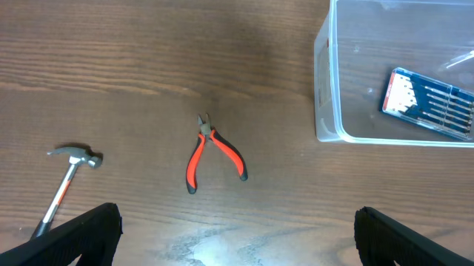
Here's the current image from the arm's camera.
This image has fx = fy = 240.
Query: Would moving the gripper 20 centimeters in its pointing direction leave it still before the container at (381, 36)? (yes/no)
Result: Yes.
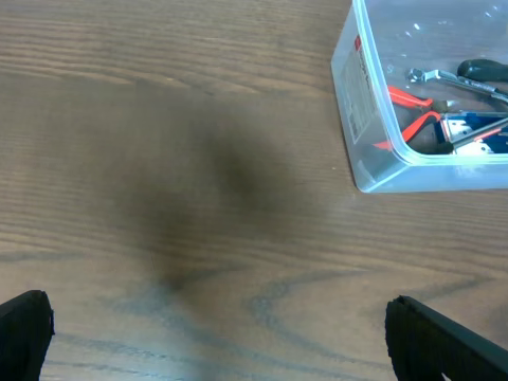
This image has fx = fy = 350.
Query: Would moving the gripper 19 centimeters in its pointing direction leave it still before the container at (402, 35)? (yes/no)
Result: Yes.
